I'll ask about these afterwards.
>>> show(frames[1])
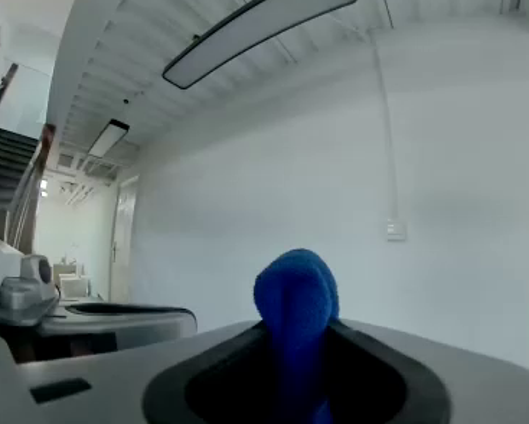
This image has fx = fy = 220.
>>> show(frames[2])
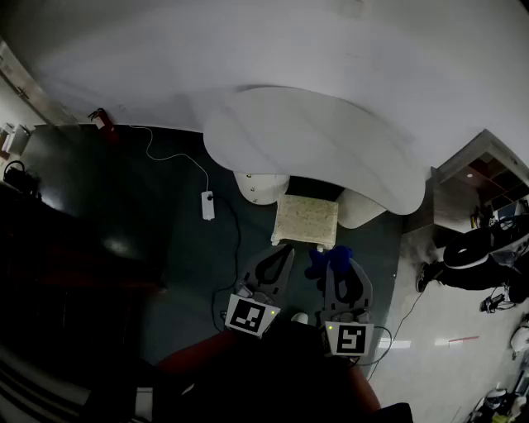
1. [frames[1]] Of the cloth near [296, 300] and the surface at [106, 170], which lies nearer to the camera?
cloth near [296, 300]
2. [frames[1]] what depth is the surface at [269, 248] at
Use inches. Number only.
50.0
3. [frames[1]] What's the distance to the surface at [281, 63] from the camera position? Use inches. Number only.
58.2
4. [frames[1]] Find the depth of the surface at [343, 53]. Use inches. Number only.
45.7
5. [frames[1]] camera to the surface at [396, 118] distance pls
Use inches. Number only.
35.7
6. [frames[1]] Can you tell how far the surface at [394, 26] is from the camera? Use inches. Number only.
37.4
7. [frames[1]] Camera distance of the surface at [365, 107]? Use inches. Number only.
40.3
